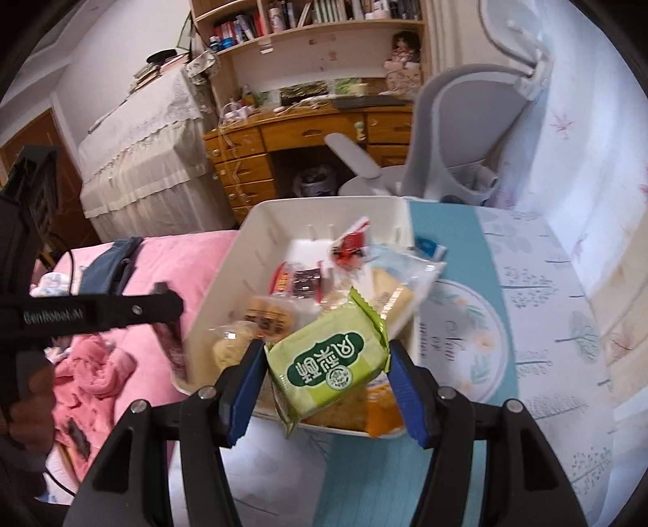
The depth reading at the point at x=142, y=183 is 115.6cm.
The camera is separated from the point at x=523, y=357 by 24.3cm.
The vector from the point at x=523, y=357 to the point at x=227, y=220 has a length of 162.1cm.
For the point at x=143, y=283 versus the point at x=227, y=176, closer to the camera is the point at x=143, y=283.
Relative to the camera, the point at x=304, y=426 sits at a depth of 17.8cm.
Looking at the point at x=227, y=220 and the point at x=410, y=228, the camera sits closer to the point at x=410, y=228.
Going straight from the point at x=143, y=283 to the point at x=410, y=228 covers 79.5cm.
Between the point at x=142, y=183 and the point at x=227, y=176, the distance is 60.7cm.
